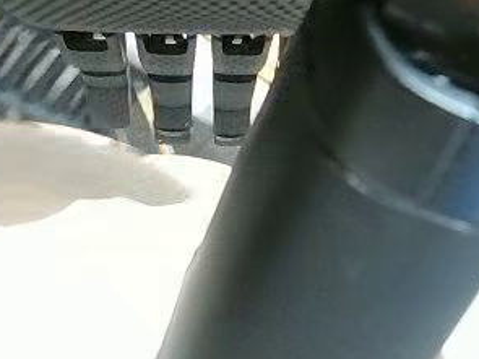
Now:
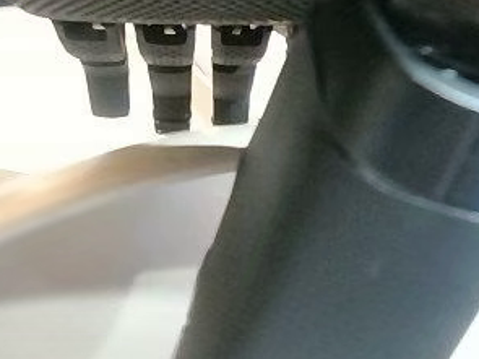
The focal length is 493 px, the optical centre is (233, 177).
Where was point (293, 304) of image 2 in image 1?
moved
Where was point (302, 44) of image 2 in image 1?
on the gripper
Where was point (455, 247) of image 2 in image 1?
on the gripper
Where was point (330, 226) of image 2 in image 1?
on the gripper
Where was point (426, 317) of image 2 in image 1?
on the gripper
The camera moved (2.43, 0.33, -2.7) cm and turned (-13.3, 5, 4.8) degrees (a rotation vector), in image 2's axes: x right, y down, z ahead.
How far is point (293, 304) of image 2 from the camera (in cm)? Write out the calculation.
Match in image 1: it moved, so can't triangulate
Depth by eye ≈ 6.2 cm
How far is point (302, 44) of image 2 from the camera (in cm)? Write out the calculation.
Match in image 1: it moves with the camera, so can't triangulate
Depth by eye ≈ 6.1 cm
